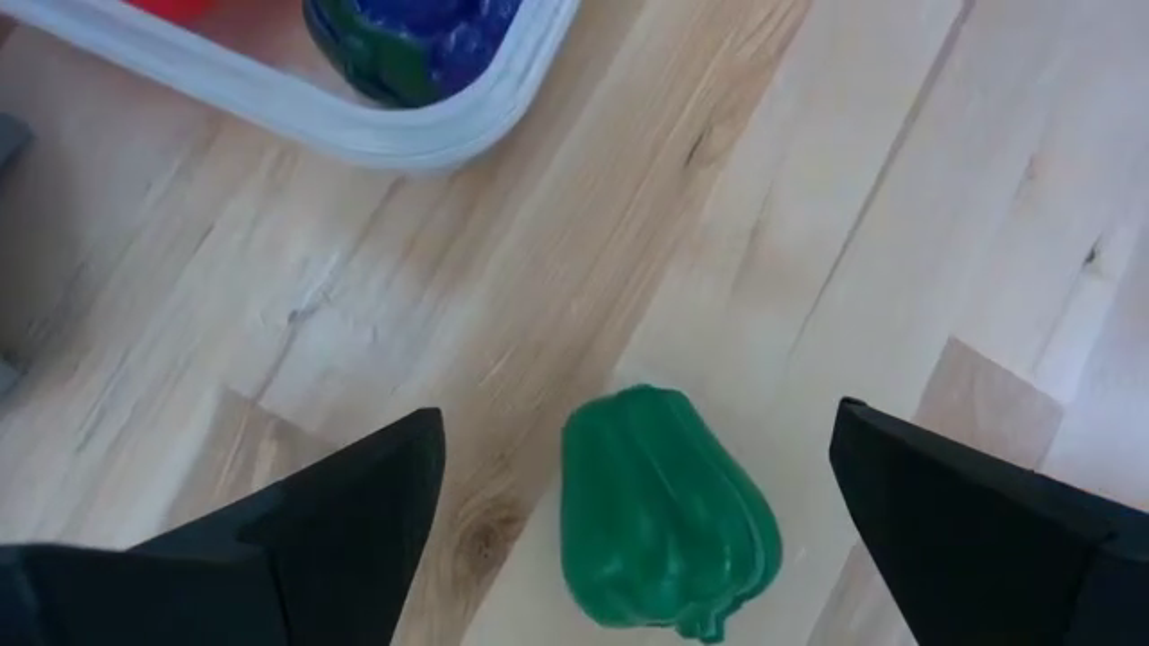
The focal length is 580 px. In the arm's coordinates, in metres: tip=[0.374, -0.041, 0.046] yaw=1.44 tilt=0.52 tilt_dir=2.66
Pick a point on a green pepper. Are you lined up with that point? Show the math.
Green pepper: pixel (665, 517)
Spot straight below the gripper: (605, 426)
Error right in the picture ≈ 0.010 m
Error up in the picture ≈ -0.019 m
Picture right, in the arm's axes = (cos(yaw), sin(yaw)) = (cos(1.44), sin(1.44)) = (0.130, 0.991)
Picture up, in the arm's axes = (-sin(yaw), cos(yaw)) = (-0.991, 0.130)
Move = error right · picture right + error up · picture up = 0.010 · (0.130, 0.991) + (-0.019) · (-0.991, 0.130) = (0.020, 0.007) m
Goal = tip + move = (0.374, -0.041) + (0.020, 0.007) = (0.394, -0.034) m
Distance to move = √(0.020² + 0.007²) = 0.021 m
Lined up (within 0.02 m)? 0.021 ≥ 0.02, so no
